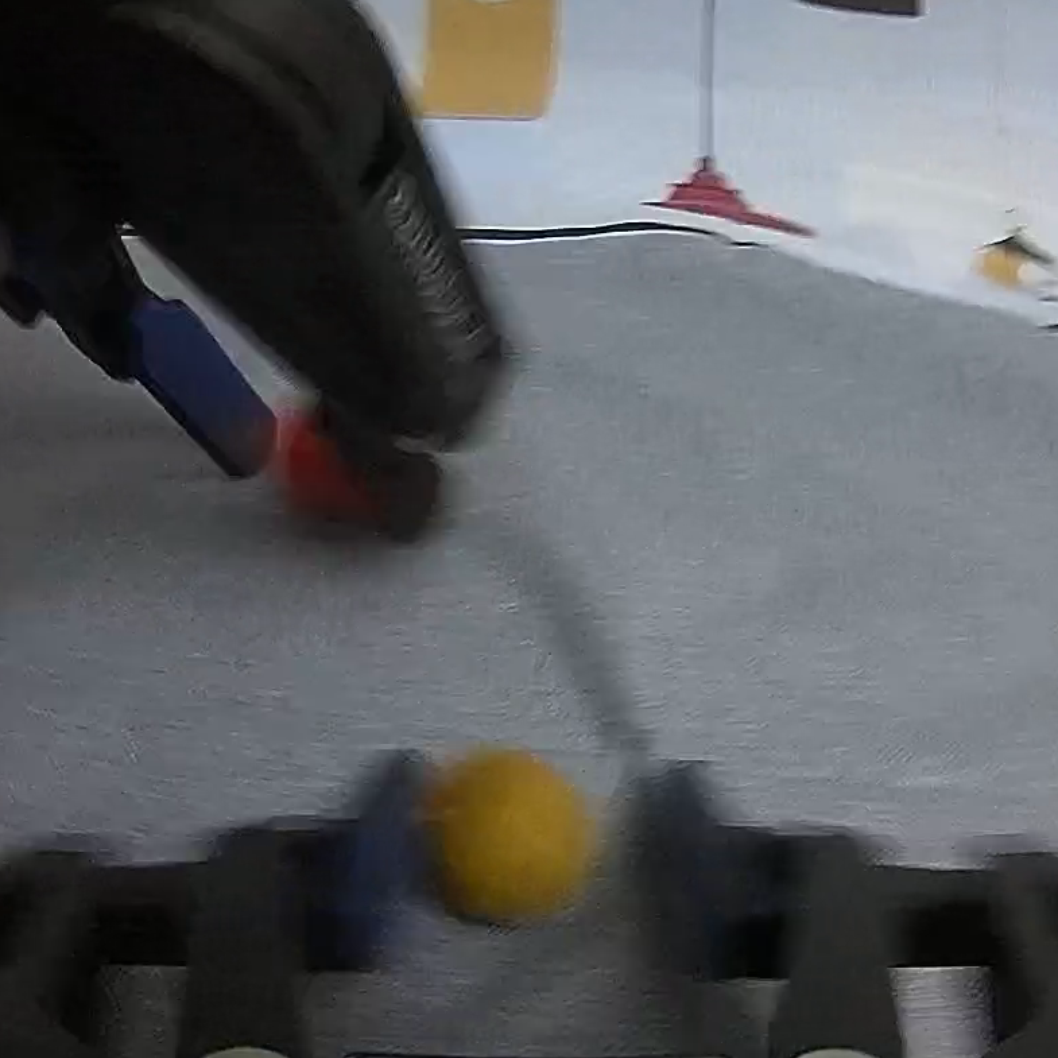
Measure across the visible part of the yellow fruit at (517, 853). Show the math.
Real size ≈ 2.5 cm
Opposite edges: (495, 748), (531, 920)
Size in the image = √((531 − 495)² + (920 − 748)²) = 176 px
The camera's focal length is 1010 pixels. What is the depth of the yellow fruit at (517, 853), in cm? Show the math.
Depth = focal length × real size ÷ size in the image = 1010 × 2.5 ÷ 176 = 14.3 cm
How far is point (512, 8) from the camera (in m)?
0.41
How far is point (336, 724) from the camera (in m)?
0.17
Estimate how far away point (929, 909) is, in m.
0.08
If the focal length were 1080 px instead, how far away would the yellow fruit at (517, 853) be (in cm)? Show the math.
Depth = focal length × real size ÷ size in the image = 1080 × 2.5 ÷ 176 = 15.3 cm
